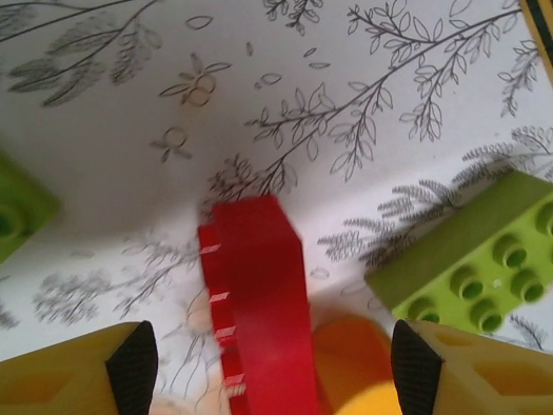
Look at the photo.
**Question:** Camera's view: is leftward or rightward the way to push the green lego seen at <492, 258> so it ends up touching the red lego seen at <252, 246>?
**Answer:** leftward

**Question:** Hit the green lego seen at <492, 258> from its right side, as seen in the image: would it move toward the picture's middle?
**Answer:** yes

